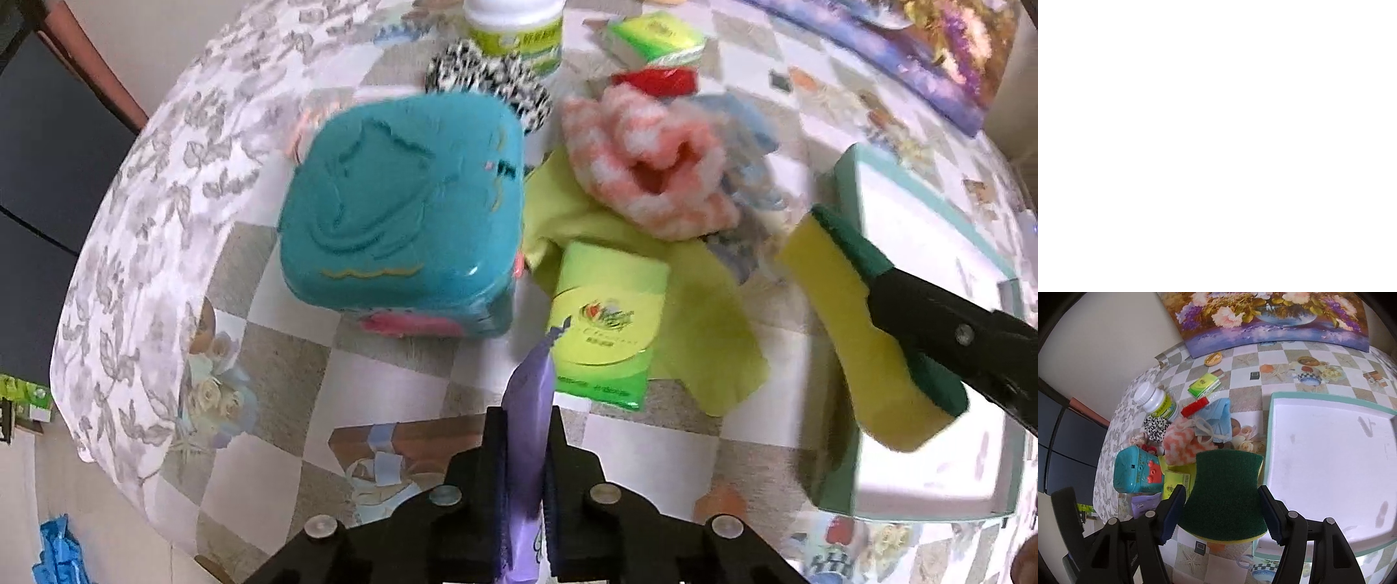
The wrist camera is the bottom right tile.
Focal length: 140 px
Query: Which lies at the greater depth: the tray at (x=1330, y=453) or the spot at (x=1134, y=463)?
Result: The spot at (x=1134, y=463)
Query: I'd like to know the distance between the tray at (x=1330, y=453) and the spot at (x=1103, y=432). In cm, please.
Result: 165.0 centimeters
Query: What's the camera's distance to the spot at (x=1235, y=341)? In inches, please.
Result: 11.6 inches
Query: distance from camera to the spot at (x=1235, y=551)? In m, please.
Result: 0.163 meters
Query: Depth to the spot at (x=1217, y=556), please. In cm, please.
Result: 16.9 centimeters
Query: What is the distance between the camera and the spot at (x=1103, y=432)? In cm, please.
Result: 105.4 centimeters
